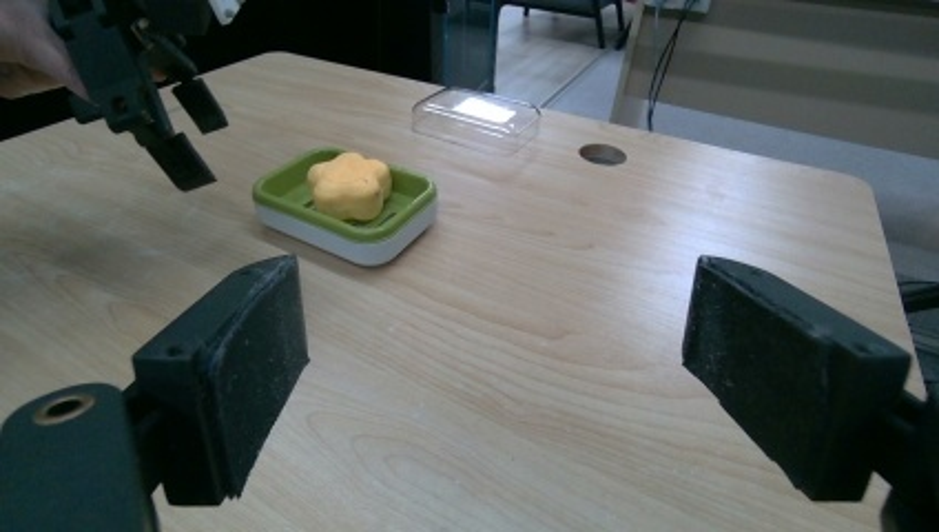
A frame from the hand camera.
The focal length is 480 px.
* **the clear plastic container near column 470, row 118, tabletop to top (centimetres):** 2.5
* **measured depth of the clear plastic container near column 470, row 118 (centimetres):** 51.1
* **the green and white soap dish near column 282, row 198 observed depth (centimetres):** 36.0
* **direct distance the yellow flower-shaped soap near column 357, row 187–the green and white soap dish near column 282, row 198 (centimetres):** 5.6
